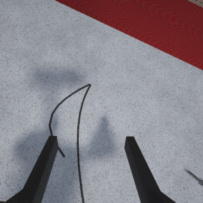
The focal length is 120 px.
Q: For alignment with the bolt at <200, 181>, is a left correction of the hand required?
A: no
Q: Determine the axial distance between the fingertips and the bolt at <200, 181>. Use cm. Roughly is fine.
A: approximately 3 cm
